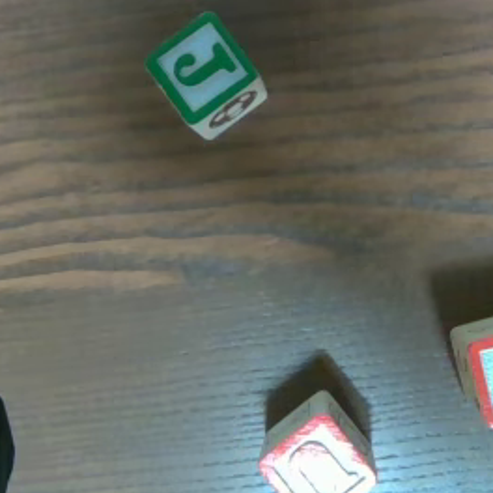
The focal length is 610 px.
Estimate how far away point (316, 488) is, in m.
0.200
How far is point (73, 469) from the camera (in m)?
0.234
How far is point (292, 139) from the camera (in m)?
0.234
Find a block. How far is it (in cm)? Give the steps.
Pixel: (200, 66)
Edges: (176, 34), (238, 119)
Apparent span = sqrt((238 - 176)^2 + (119 - 34)^2) = 105 px
Physical span: about 3.6 cm
Depth = focal length * physical span / apparent span = 610 * 3.6 / 105 = 20.9 cm
